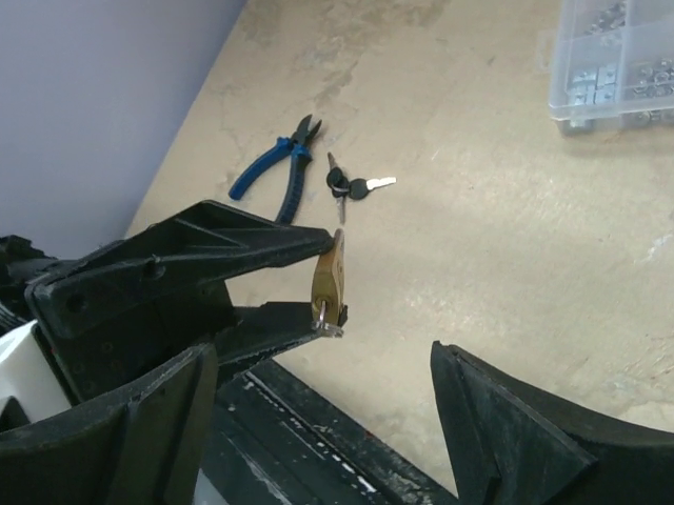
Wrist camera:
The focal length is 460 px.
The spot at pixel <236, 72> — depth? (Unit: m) 0.701 m, roughly.
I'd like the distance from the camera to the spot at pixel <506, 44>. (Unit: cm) Somewhere near 44.9 cm.
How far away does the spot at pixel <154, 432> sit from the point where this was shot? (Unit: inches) 3.6 in, roughly.
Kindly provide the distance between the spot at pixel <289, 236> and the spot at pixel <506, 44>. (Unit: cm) Straight line: 35.4 cm.
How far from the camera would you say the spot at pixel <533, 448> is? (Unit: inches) Maybe 2.9 in.
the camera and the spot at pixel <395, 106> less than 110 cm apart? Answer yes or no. Yes.
